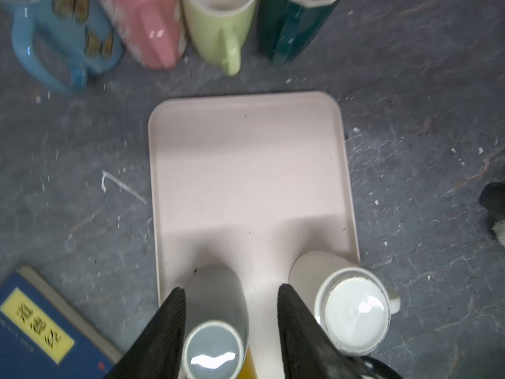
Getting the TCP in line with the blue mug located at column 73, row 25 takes 16.2 cm to the left and 12.3 cm up.
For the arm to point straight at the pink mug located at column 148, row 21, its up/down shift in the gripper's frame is 12.2 cm up.
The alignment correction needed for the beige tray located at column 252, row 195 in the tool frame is 2.9 cm to the right and 6.2 cm down.
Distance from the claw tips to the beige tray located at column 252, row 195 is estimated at 20.5 cm.
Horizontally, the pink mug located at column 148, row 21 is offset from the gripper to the left.
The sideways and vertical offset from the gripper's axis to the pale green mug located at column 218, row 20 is 1.3 cm to the left and 12.7 cm up.
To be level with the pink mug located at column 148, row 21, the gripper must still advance 17.3 cm.
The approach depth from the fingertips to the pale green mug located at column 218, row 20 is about 19.9 cm.
